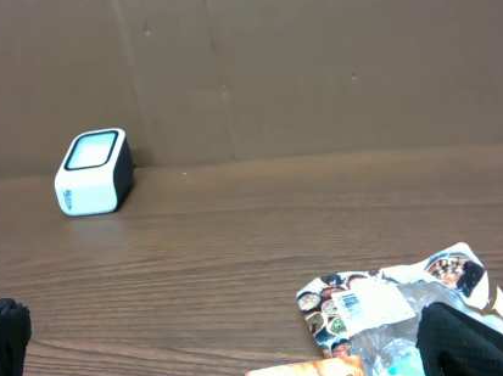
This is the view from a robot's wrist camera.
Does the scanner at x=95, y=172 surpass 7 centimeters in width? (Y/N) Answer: Y
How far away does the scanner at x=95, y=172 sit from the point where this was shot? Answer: 556 millimeters
